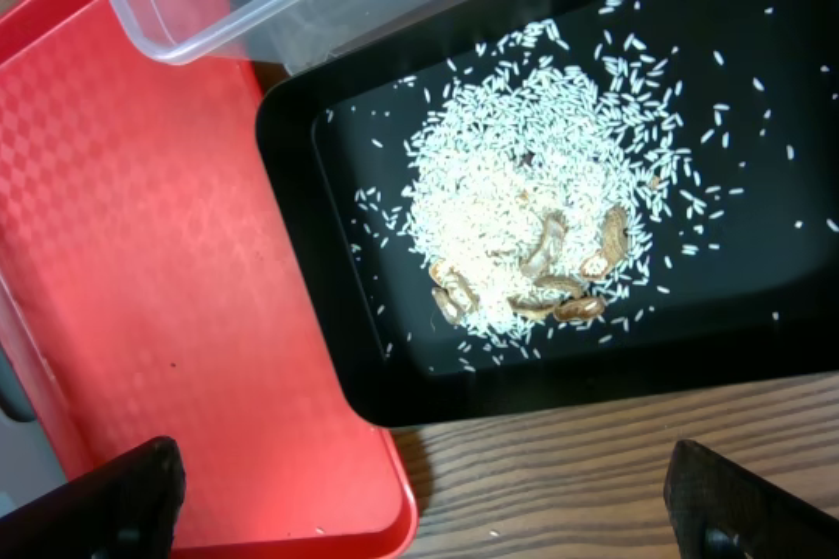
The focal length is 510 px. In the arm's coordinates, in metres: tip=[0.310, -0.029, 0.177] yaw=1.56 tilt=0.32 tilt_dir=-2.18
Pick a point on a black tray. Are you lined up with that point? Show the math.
Black tray: pixel (710, 342)
Going straight down, the gripper lands at: (517, 265)
Error right in the image ≈ 0.096 m
Error up in the image ≈ -0.034 m
Image right, in the arm's axes = (cos(yaw), sin(yaw)) = (cos(1.56), sin(1.56)) = (0.011, 1.000)
Image up, in the arm's axes = (-sin(yaw), cos(yaw)) = (-1.000, 0.011)
Move = error right · image right + error up · image up = 0.096 · (0.011, 1.000) + (-0.034) · (-1.000, 0.011) = (0.035, 0.096) m
Target = tip + move = (0.310, -0.029) + (0.035, 0.096) = (0.345, 0.067) m
Distance to move = √(0.035² + 0.096²) = 0.102 m
Lined up (within 0.02 m)? 0.102 ≥ 0.02, so no
